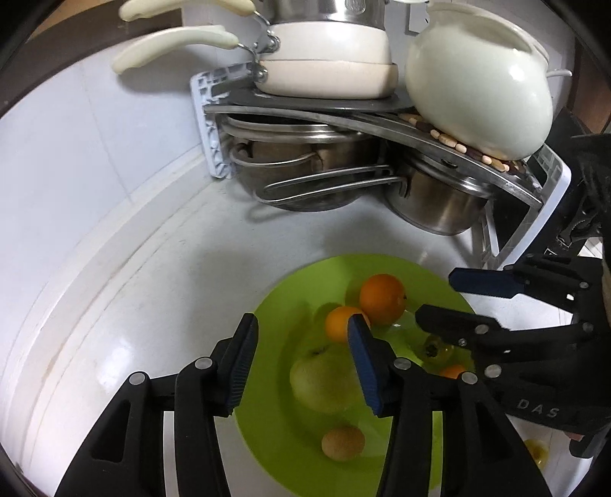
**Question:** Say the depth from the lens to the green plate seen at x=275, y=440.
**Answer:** Somewhere near 0.126m.

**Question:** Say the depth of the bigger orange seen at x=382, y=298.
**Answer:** Somewhere near 0.168m.

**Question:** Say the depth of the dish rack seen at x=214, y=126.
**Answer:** Somewhere near 0.252m.

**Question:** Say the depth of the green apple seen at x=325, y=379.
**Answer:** Somewhere near 0.124m.

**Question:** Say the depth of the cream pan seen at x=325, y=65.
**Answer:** Somewhere near 0.160m.

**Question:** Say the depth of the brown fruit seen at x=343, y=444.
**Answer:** Somewhere near 0.116m.

